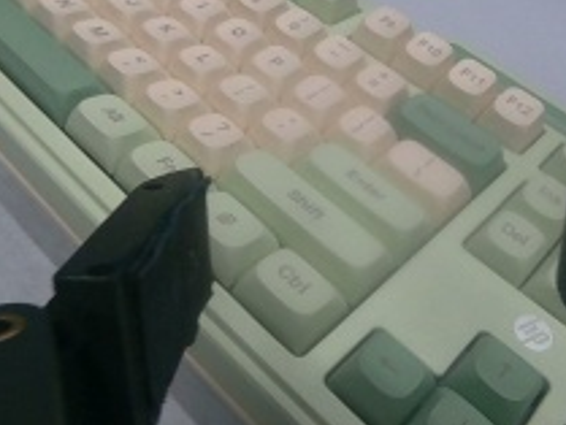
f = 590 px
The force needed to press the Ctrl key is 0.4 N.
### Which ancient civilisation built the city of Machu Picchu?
The Inca civilisation built Machu Picchu.

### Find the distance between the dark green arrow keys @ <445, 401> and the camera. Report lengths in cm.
12.4 centimeters.

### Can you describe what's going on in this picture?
A keyboard with green and pale peach keys sits at an angle on a light surface, with an HP logo near the arrow keys. A black gripper finger reaches in from the lower left and covers part of the bottom row. The image is a little blurry.

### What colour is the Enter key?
The Enter key is light green.

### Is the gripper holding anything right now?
No, nothing can be seen in its grip; its dark finger is just in front of the bottom row of keys.

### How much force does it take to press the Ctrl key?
0.4 N

